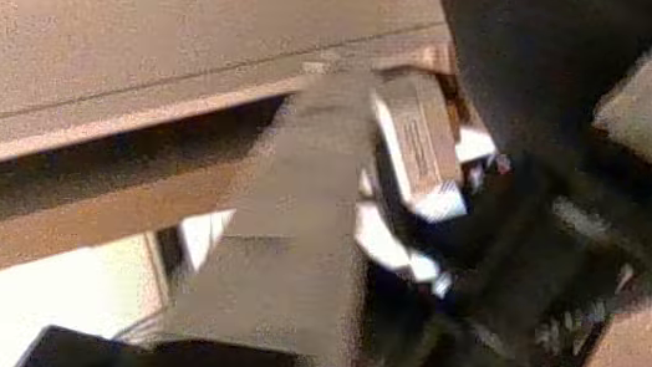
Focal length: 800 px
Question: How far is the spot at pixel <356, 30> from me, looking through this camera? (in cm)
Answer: 63.9 centimeters

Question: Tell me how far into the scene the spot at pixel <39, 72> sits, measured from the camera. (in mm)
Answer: 544 millimeters

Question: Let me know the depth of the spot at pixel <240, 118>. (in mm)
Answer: 773 millimeters

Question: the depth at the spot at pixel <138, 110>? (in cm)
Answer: 56.2 centimeters

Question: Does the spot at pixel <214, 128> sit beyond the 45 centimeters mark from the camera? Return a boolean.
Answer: True

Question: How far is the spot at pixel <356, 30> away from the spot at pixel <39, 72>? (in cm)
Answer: 23.1 centimeters

